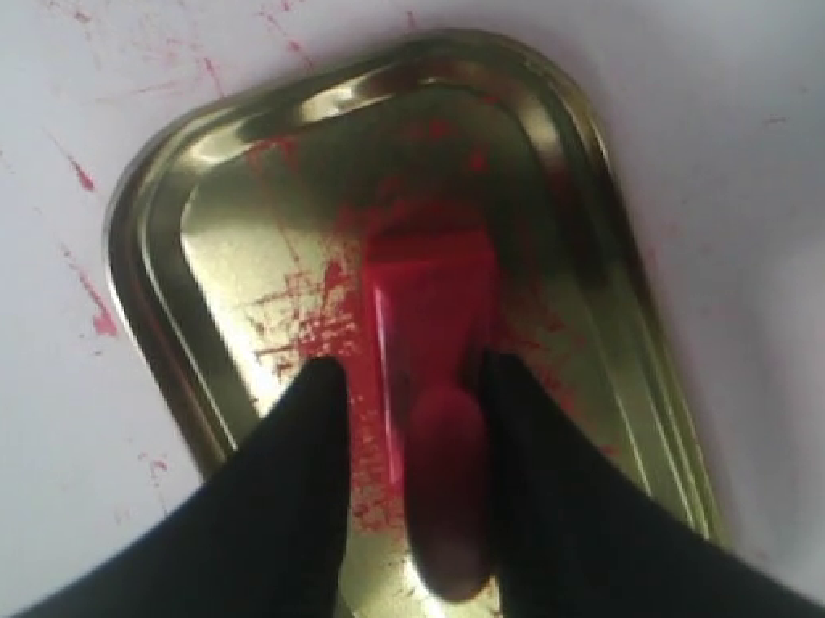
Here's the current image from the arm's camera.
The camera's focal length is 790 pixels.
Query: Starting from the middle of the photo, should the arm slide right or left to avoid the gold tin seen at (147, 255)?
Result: right
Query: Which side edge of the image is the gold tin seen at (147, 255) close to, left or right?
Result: left
